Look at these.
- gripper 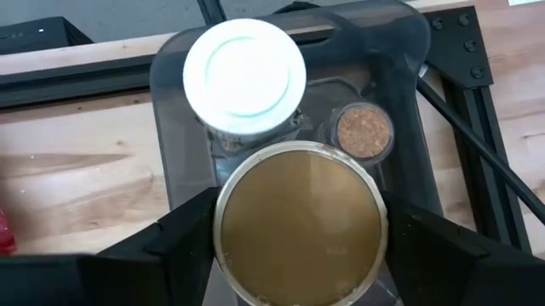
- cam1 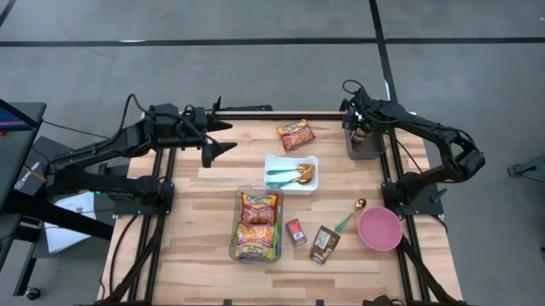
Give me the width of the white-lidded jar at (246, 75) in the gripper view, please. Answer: 0.045 meters
